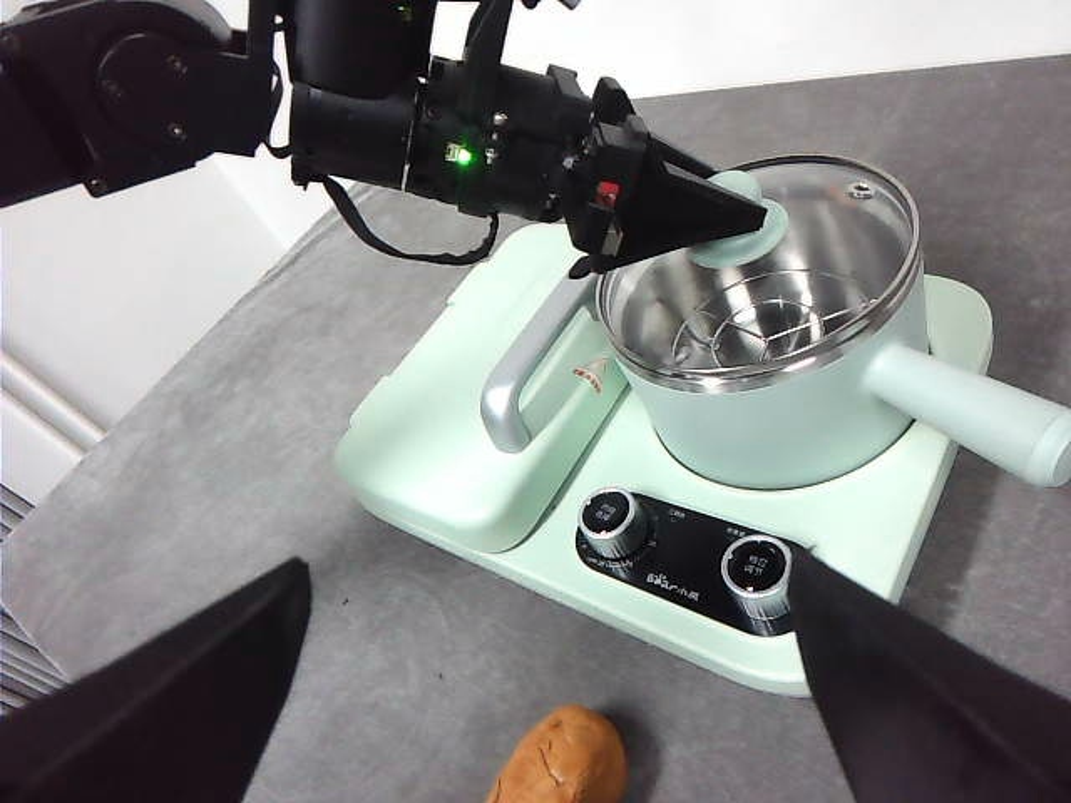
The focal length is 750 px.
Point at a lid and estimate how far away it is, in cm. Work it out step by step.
Location: (700, 318)
Opposite edges: (645, 377), (894, 179)
Size in the image = sqrt((894 - 645)^2 + (377 - 179)^2) = 318 px
True size ≈ 14.7 cm
Distance from the camera = focal length * true size / size in the image = 750 * 14.7 / 318 = 34.7 cm
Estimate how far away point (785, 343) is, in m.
0.37
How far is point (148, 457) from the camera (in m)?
0.78
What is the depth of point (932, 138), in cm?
60.0
